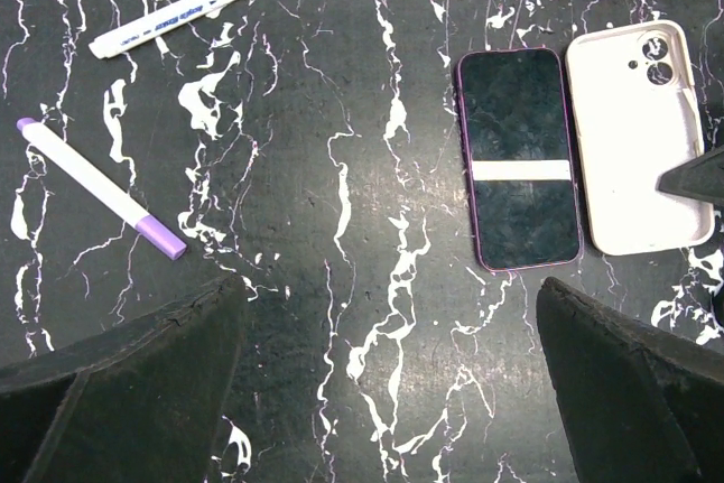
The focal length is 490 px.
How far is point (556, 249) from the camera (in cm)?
32.7
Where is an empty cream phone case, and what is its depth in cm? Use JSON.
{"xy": [631, 135], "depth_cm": 33.7}
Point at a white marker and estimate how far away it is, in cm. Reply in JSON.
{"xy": [184, 8], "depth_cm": 30.3}
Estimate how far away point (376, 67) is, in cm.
32.2
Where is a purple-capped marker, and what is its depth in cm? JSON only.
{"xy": [101, 188], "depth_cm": 29.3}
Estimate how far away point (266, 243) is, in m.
0.31
